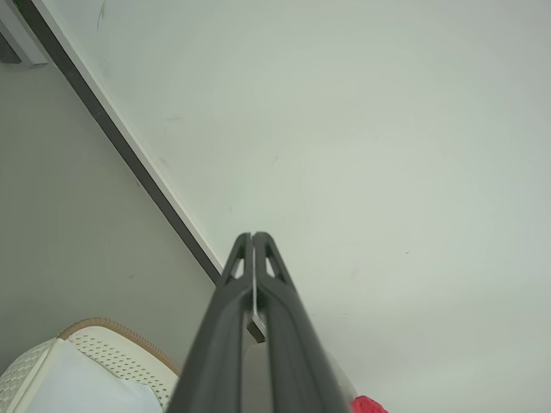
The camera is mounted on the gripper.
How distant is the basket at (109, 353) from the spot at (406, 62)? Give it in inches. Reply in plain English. It's about 31.3 in.
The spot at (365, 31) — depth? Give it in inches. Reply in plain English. That's 23.3 in.
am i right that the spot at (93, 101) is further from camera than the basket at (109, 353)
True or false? True
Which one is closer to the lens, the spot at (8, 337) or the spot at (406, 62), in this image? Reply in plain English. The spot at (8, 337) is closer to the camera.
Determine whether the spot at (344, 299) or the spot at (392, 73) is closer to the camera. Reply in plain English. It looks like the spot at (392, 73) is nearer.
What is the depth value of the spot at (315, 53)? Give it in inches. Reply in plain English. About 24.1 in from the camera.
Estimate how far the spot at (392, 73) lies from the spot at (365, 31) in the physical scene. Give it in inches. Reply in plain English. They're about 4.1 in apart.
